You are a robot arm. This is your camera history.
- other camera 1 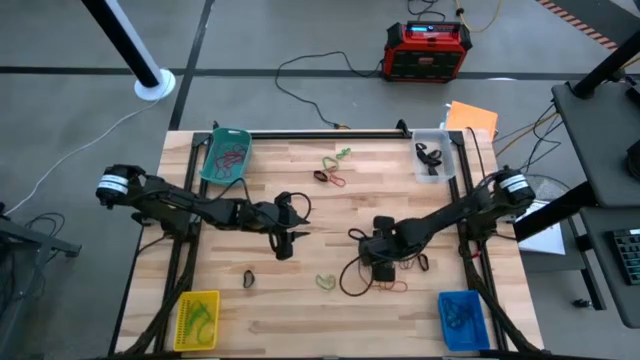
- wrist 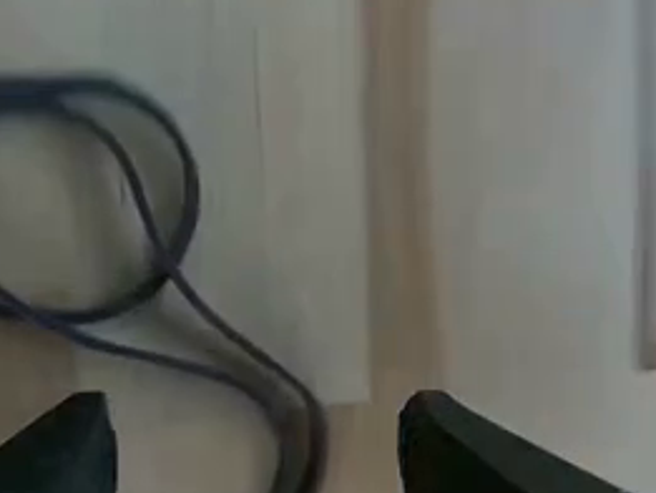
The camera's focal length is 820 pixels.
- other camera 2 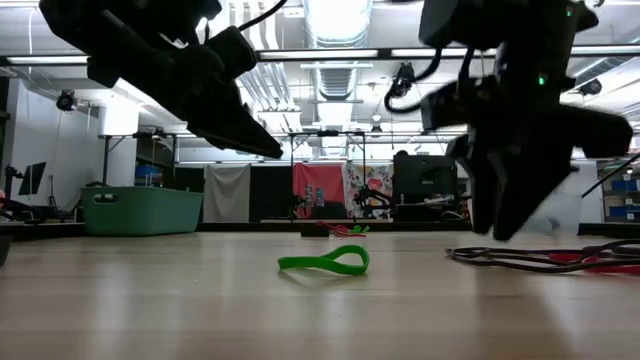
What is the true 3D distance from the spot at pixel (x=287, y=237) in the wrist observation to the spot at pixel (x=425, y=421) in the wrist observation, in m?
Around 0.037 meters

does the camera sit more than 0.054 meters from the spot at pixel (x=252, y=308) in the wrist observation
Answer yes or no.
Yes

